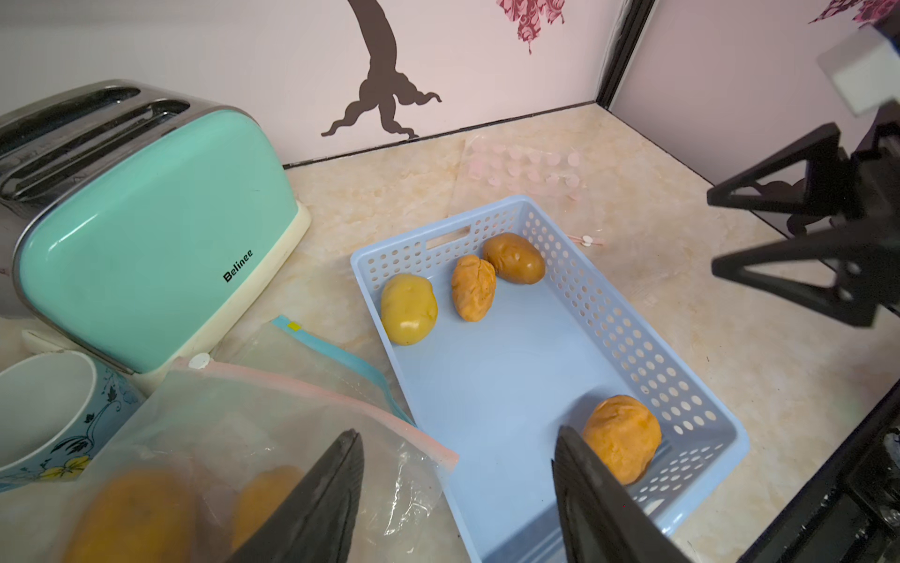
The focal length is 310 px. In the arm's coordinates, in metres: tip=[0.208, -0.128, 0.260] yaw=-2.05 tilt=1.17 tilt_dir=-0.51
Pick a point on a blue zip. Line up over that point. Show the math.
Blue zip: pixel (336, 355)
Where the gripper would land: (439, 517)
Offset right in the picture ~ -0.120 m
Offset up in the picture ~ 0.138 m
Picture right, in the arm's axes = (cos(yaw), sin(yaw)) = (cos(-2.05), sin(-2.05)) = (-0.461, -0.887)
Picture up, in the arm's axes = (-sin(yaw), cos(yaw)) = (0.887, -0.461)
Move = offset right * picture right + offset up * picture up = -0.120 * (-0.461, -0.887) + 0.138 * (0.887, -0.461) = (0.178, 0.043) m
Goal = tip + move = (0.208, -0.128) + (0.178, 0.043) = (0.386, -0.085) m
Length of the move = sqrt(0.178**2 + 0.043**2) = 0.183 m
Lined up to begin with (within 0.02 m)? 0.183 >= 0.02, so no
